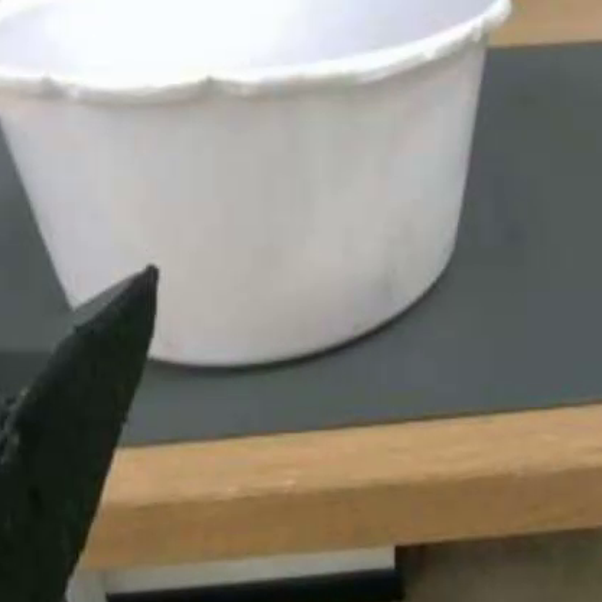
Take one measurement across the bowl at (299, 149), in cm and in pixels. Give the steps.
Physical size ≈ 17.4 cm
Edges: (18, 171), (472, 137)
Size in pixels = √((472 − 18)² + (171 − 137)²) = 455 px
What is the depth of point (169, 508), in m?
0.24
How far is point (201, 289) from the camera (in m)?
0.25
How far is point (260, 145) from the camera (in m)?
0.23
